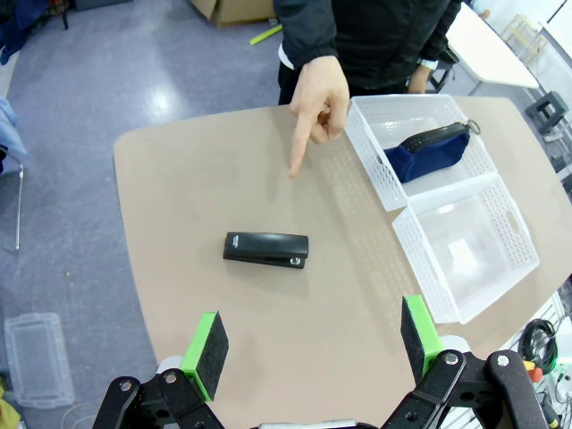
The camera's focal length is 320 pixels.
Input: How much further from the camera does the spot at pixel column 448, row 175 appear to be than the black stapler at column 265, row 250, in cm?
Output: 21.2 cm
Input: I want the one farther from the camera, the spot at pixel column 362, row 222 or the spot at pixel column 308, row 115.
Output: the spot at pixel column 362, row 222
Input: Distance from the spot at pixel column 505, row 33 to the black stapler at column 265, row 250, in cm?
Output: 443.1 cm
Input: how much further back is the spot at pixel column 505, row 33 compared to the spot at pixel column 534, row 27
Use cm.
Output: 40.8 cm
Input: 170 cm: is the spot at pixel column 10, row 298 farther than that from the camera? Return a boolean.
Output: false
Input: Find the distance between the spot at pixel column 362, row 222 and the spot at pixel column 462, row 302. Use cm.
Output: 24.3 cm
